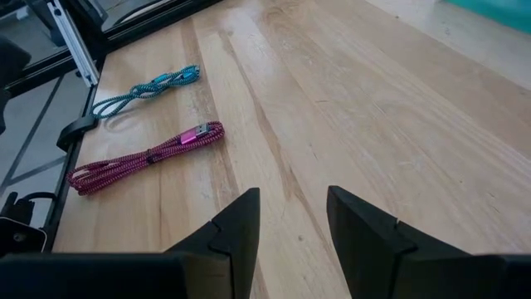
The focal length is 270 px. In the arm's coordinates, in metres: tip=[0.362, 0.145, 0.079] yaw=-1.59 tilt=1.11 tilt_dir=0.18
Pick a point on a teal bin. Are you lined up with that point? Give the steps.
Teal bin: at (509, 12)
Where the gripper would land if it went straight down: (330, 262)
Gap right in the image ≈ 0.194 m
Gap up in the image ≈ 0.199 m
Image right, in the arm's axes = (cos(yaw), sin(yaw)) = (cos(-1.59), sin(-1.59)) = (-0.019, -1.000)
Image up, in the arm's axes = (-sin(yaw), cos(yaw)) = (1.000, -0.019)
Move = gap right × image right + gap up × image up = 0.194 × (-0.019, -1.000) + 0.199 × (1.000, -0.019) = (0.195, -0.198) m
Goal = tip + move = (0.362, 0.145) + (0.195, -0.198) = (0.557, -0.053) m
Length of the move = √(0.195² + (-0.198)²) = 0.278 m
Lined up (within 0.02 m)? 0.278 ≥ 0.02, so no
